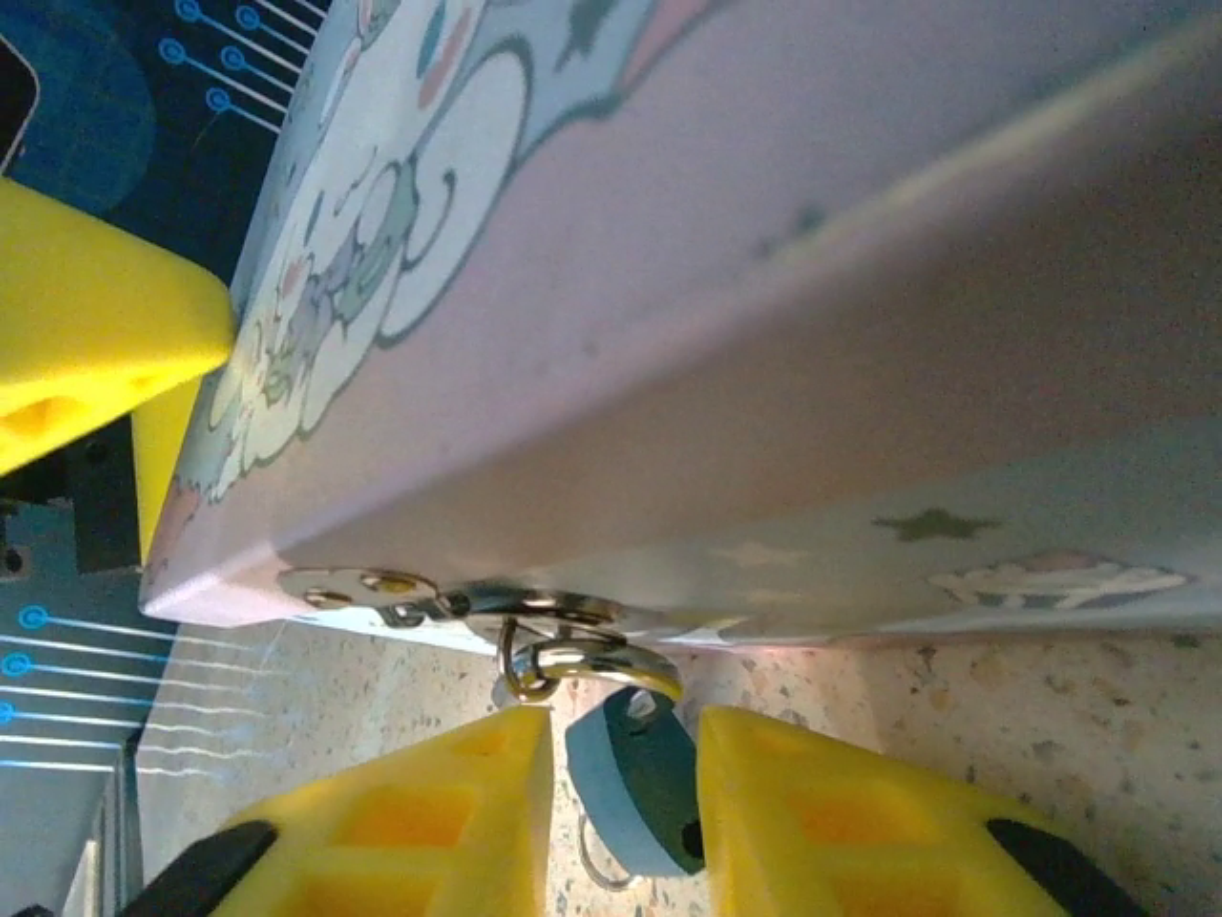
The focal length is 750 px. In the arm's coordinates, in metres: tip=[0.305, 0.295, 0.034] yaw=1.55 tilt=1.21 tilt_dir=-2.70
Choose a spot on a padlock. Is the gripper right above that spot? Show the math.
Padlock: pixel (631, 774)
Where the gripper would land: (758, 763)
Error right in the image ≈ -0.007 m
Error up in the image ≈ -0.002 m
Image right, in the arm's axes = (cos(yaw), sin(yaw)) = (cos(1.55), sin(1.55)) = (0.021, 1.000)
Image up, in the arm's axes = (-sin(yaw), cos(yaw)) = (-1.000, 0.021)
Move = error right × image right + error up × image up = -0.007 × (0.021, 1.000) + (-0.002) × (-1.000, 0.021) = (0.002, -0.007) m
New position = tip + move = (0.305, 0.295) + (0.002, -0.007) = (0.307, 0.288) m
Distance to move = √(0.002² + (-0.007)²) = 0.007 m
Lined up (within 0.02 m)? 0.007 < 0.02, so yes
